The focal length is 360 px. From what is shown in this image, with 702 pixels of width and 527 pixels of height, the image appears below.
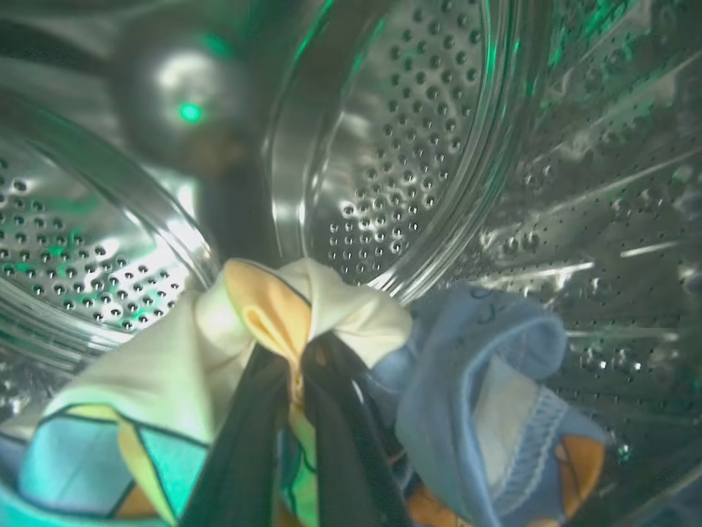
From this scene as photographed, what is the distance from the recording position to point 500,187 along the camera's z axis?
0.309 m

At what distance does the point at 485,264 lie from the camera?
0.316m

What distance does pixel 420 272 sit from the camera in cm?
34.5

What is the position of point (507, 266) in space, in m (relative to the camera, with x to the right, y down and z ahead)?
(0.123, 0.002, 0.303)

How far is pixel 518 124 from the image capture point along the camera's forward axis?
0.292 meters

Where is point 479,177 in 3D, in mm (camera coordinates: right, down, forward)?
(107, -72, 317)

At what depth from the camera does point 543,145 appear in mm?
282

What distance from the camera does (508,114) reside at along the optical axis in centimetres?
29.5

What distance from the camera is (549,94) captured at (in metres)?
0.275

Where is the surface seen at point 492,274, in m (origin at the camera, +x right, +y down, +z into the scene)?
(0.113, 0.009, 0.310)

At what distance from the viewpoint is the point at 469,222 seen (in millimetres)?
327

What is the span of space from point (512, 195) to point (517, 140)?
0.043 m

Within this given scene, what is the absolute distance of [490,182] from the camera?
1.028 feet
